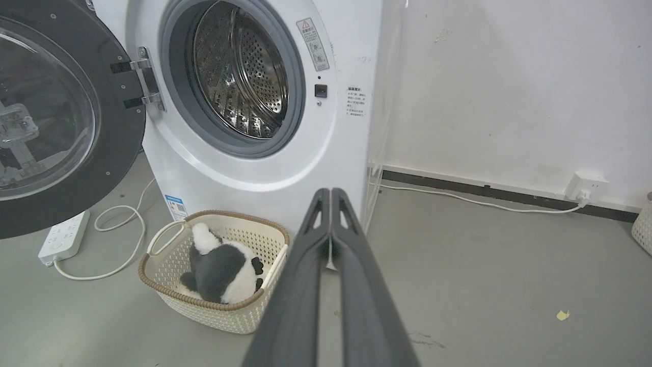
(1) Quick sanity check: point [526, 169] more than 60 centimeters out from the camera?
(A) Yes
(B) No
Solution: A
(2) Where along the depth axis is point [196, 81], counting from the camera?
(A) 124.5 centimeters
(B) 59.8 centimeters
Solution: B
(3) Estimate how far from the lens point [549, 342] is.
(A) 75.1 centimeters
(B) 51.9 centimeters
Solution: B
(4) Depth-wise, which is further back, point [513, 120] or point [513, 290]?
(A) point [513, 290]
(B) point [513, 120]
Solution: B
